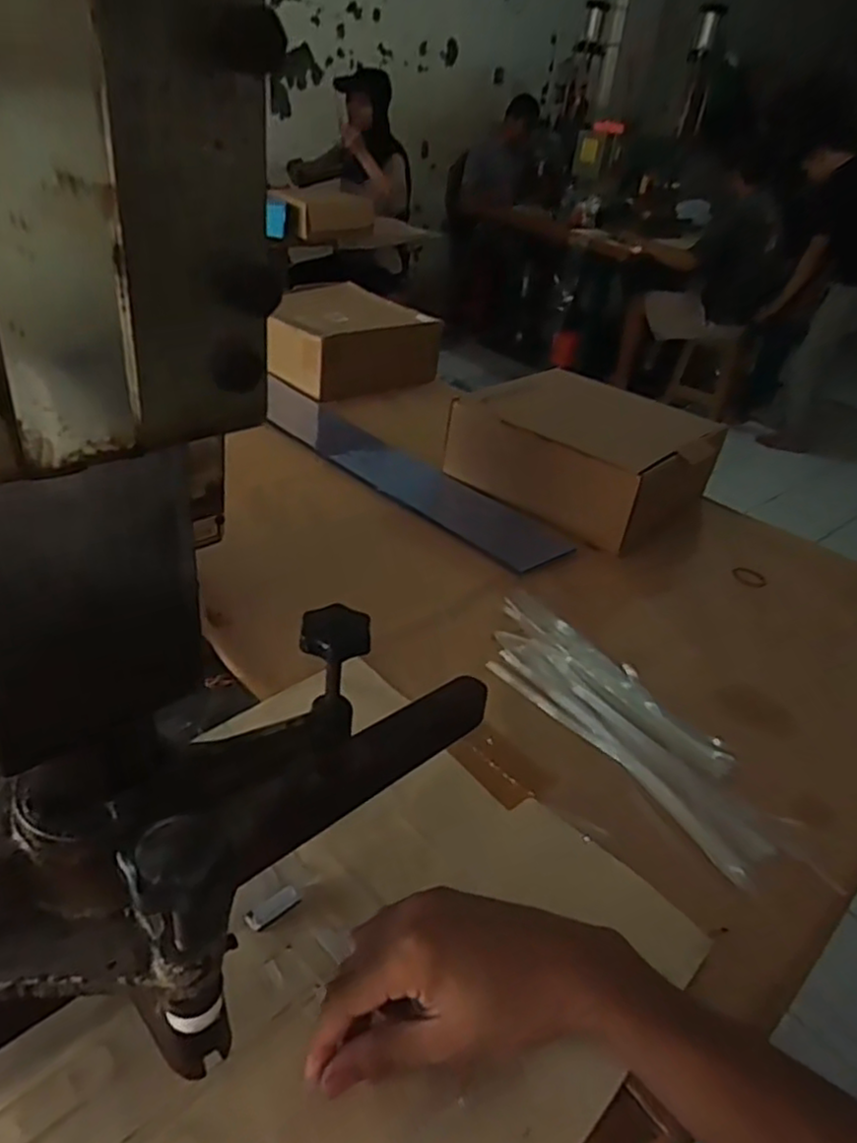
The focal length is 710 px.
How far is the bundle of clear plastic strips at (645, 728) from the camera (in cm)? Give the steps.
Endpoints: (505, 611), (776, 849)
True span ≈ 29.3 cm
Span in pixels = √((776 − 505)² + (849 − 611)²) = 361 px
Depth = focal length × true span / span in pixels = 710 × 29.3 / 361 = 57.6 cm
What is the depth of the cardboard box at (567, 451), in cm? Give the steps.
Endpoints: (450, 407), (703, 494)
True span ≈ 33.8 cm
Span in pixels = √((703 − 450)² + (494 − 407)²) = 268 px
Depth = focal length × true span / span in pixels = 710 × 33.8 / 268 = 89.5 cm
